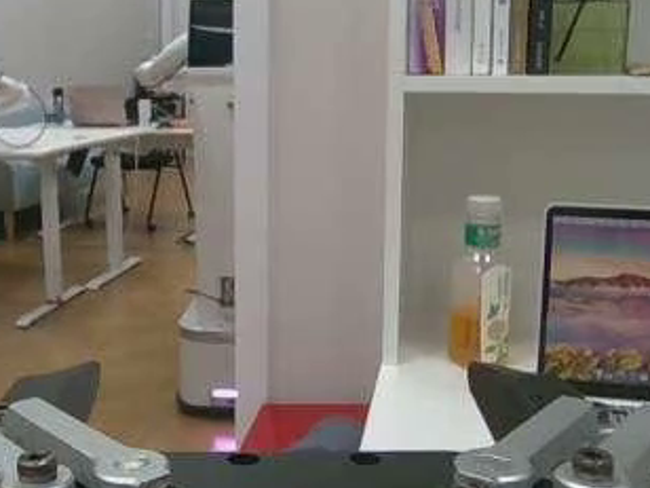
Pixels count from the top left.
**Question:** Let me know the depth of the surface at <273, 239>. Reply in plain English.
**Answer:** From where the picture was taken, the surface at <273, 239> is about 1.26 m away.

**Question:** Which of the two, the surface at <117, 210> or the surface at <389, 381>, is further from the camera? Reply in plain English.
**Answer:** Checking the surface at <117, 210> against the surface at <389, 381>, the farther from the camera turns out to be the surface at <117, 210>.

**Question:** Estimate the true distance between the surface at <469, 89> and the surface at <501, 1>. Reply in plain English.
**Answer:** The estimated distance from the surface at <501, 1> to the surface at <469, 89> is 0.12 m.

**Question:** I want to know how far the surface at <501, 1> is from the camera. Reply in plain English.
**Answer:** The surface at <501, 1> has a depth from the camera of 0.96 m.

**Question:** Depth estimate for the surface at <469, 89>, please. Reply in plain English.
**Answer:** The camera is separated from the surface at <469, 89> by 0.93 m.

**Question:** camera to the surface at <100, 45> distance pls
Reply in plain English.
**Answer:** The estimated depth of the surface at <100, 45> from the camera is 5.89 m.

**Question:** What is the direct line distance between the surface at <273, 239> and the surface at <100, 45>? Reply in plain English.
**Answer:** Going straight from the surface at <273, 239> to the surface at <100, 45> covers 5.10 m.

